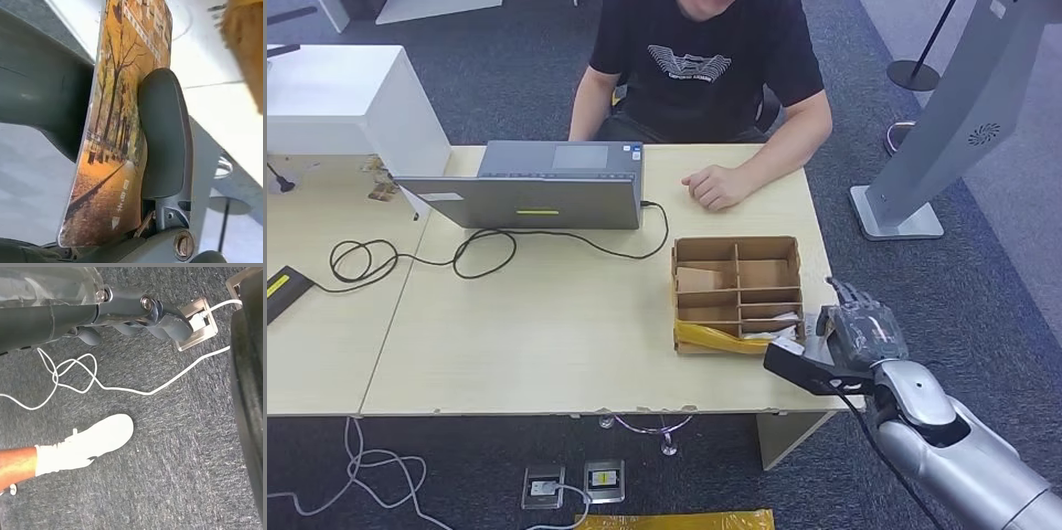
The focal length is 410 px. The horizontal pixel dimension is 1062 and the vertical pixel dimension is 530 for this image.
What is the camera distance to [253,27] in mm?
114

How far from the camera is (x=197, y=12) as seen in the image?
160 mm

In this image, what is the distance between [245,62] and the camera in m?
0.111

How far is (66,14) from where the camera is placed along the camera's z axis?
0.579 ft
